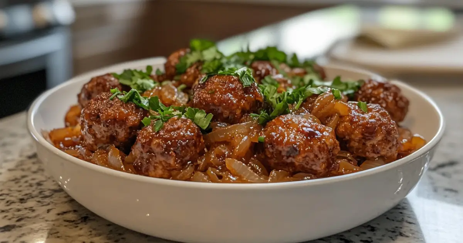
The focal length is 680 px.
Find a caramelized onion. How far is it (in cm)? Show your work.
Position in the image: (242, 171)
Edge pixels: (225, 160), (266, 182)
Size in the image = √((266 − 225)² + (182 − 160)²) = 47 px
Actual size ≈ 2.8 cm
Depth = focal length × actual size / size in the image = 680 × 2.8 / 47 = 40.5 cm
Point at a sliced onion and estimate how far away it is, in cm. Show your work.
Position in the image: (227, 132)
Edge pixels: (204, 140), (252, 124)
Size in the image = √((252 − 204)² + (140 − 124)²) = 51 px
Actual size ≈ 3.3 cm
Depth = focal length × actual size / size in the image = 680 × 3.3 / 51 = 44.0 cm
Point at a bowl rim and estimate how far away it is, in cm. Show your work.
Position in the image: (221, 186)
Edge pixels: (30, 131), (428, 151)
Size in the image = √((428 − 30)² + (151 − 131)²) = 399 px
Actual size ≈ 23.2 cm
Depth = focal length × actual size / size in the image = 680 × 23.2 / 399 = 39.5 cm
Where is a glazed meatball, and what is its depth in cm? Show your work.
Position in the image: (299, 145)
Edge pixels: (264, 138), (337, 153)
Size in the image = √((337 − 264)² + (153 − 138)²) = 75 px
Actual size ≈ 4.4 cm
Depth = focal length × actual size / size in the image = 680 × 4.4 / 75 = 39.9 cm
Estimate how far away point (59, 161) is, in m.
0.410
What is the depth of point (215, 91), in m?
0.446
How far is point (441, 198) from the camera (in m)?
0.482
